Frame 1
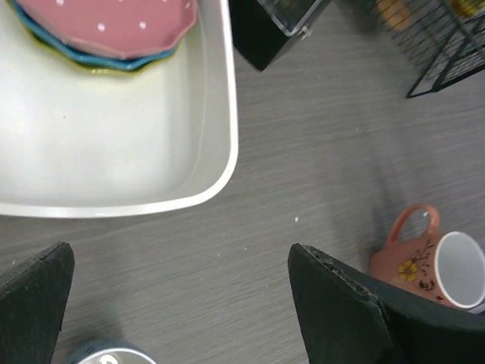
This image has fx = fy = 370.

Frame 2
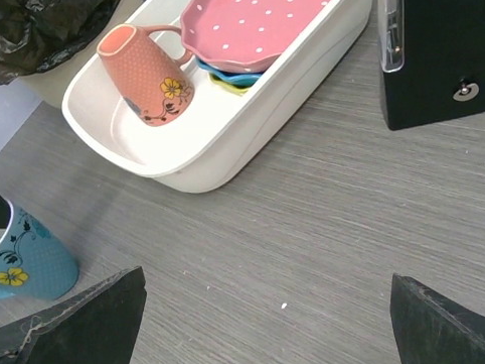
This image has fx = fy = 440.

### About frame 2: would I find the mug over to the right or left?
Left.

